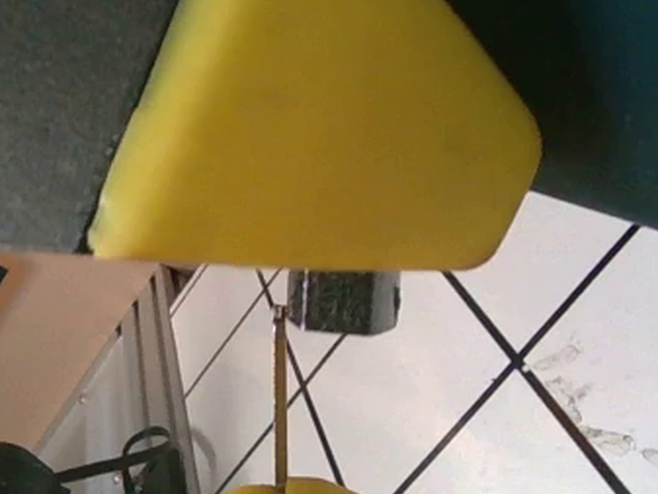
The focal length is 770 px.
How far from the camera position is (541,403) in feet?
0.928

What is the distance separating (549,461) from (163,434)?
28.2 centimetres

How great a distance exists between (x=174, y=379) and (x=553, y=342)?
1.049ft

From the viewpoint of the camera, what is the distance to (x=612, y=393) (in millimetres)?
262

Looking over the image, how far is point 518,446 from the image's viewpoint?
0.928ft

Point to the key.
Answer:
[282, 397]

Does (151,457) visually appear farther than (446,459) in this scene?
Yes

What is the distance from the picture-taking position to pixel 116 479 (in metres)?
0.524

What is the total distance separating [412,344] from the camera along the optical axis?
35.4cm

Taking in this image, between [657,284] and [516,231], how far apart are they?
7.5 centimetres

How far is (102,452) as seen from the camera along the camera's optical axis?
588 millimetres

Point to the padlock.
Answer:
(342,301)

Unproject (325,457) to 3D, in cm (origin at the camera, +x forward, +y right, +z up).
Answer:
(36.8, -0.2, -10.0)

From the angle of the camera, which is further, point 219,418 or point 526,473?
point 219,418

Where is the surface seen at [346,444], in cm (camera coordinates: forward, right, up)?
(35.9, 0.8, -9.1)

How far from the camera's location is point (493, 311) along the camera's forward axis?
0.322 metres

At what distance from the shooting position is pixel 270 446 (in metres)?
0.407

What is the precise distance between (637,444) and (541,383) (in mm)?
45
